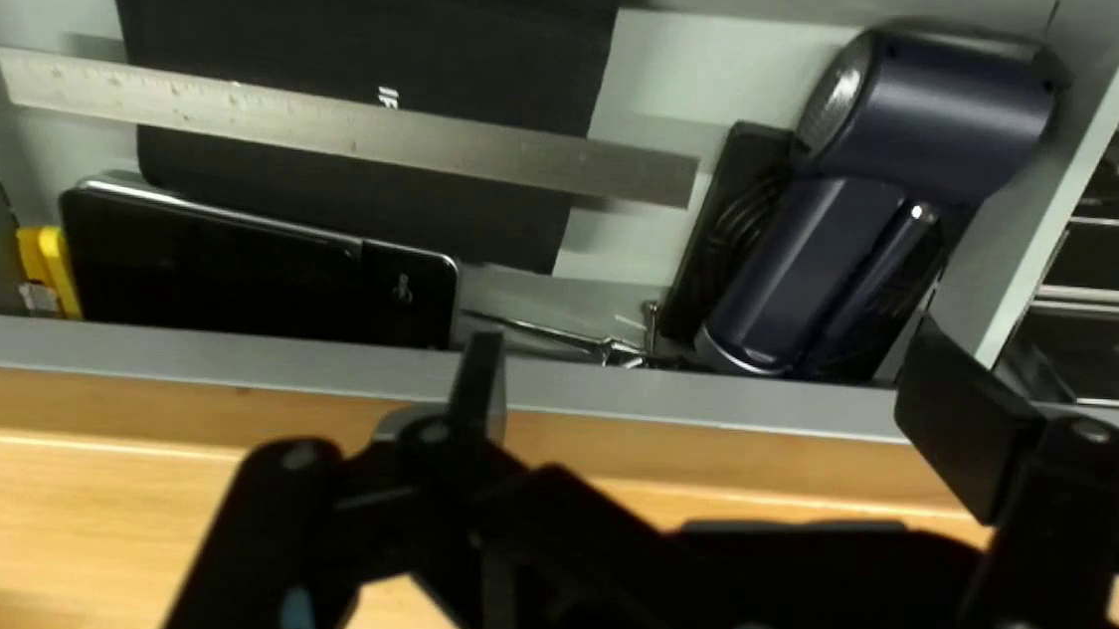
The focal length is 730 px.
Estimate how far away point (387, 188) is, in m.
0.345
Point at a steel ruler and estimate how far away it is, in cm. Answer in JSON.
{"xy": [73, 85], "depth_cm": 32.2}
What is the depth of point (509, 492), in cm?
9.2
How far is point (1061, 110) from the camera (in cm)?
31.1
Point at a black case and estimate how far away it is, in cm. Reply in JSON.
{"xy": [483, 40], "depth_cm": 30.2}
